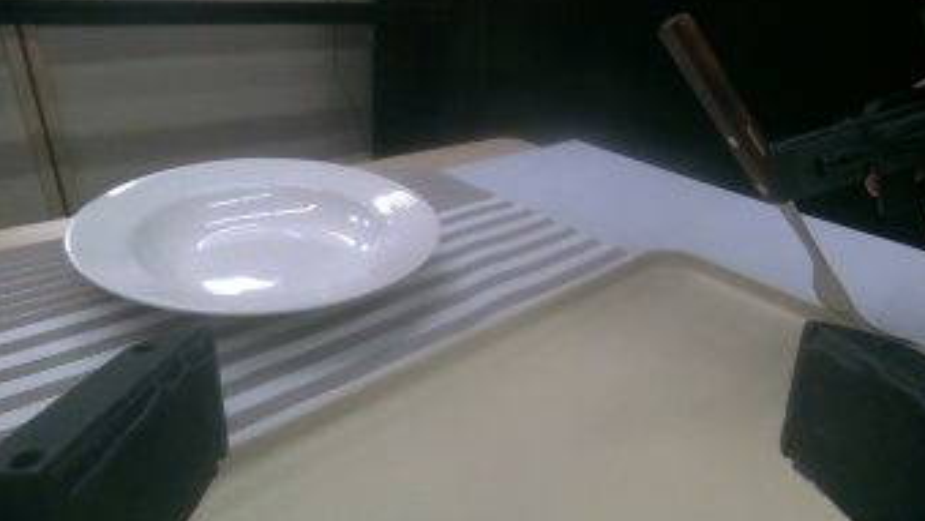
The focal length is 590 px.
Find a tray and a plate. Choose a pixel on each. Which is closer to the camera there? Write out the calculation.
Tray: at (549, 486), depth ≈ 24.2 cm
Plate: at (246, 235), depth ≈ 39.9 cm
Comparison: 24.2 < 39.9
Closer to the camera: tray
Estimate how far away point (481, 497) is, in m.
0.233
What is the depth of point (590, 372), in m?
0.310
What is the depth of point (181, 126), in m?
1.466
